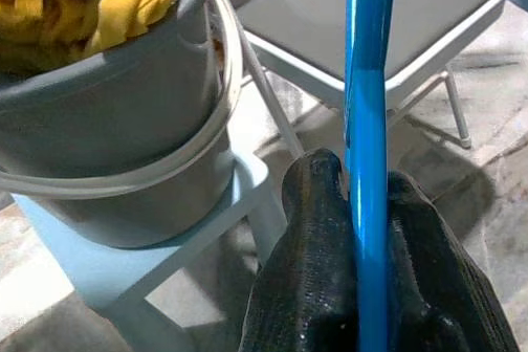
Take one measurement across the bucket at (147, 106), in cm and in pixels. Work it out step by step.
True size ≈ 27.2 cm
Endpoints: (37, 200), (236, 32)
Size in the image = √((236 − 37)² + (200 − 32)²) = 260 px
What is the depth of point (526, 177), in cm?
94.6
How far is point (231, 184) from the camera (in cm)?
61.7
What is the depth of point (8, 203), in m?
0.954
